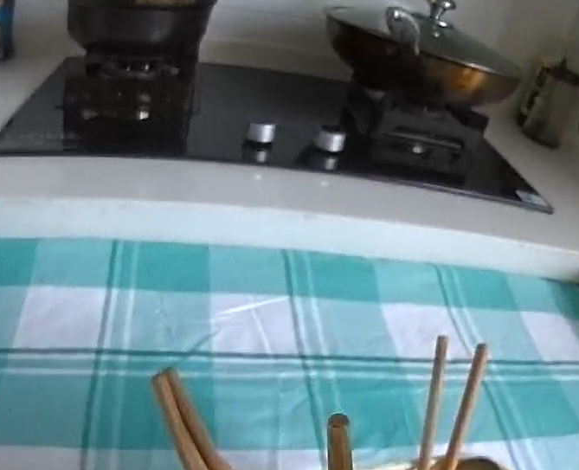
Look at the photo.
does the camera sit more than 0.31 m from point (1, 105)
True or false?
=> true
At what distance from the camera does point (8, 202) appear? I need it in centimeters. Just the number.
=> 49.0
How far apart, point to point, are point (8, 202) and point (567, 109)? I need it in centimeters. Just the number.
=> 102.1
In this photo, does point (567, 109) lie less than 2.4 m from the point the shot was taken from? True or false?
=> true
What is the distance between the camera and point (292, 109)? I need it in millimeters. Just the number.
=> 813
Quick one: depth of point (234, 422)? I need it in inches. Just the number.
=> 15.1
